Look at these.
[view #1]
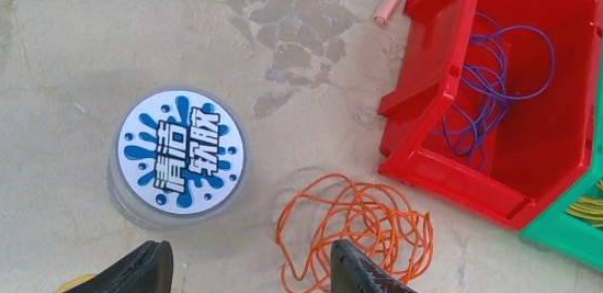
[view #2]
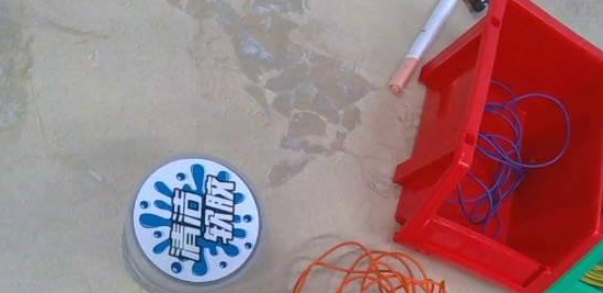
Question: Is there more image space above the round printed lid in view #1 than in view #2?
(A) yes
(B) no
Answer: B

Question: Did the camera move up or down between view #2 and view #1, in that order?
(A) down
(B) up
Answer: A

